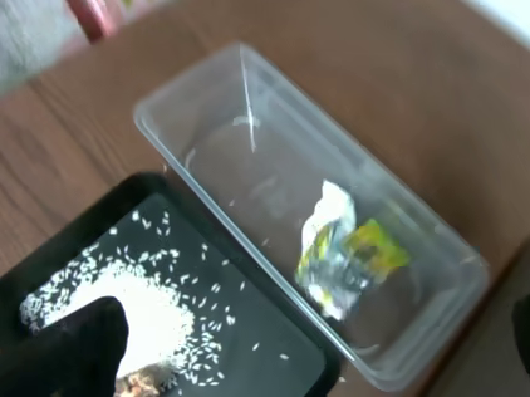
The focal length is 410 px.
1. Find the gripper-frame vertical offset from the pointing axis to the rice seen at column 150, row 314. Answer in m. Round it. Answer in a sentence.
The gripper's vertical error to the rice seen at column 150, row 314, expressed in its own frame, is 0.21 meters down.
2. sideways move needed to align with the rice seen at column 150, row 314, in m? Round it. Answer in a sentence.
The left/right displacement of the rice seen at column 150, row 314 relative to the tool tip is 0.16 meters to the left.
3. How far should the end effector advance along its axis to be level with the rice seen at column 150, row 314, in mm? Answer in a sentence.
The gripper's remaining advance to be level with the rice seen at column 150, row 314 is 210 millimeters.
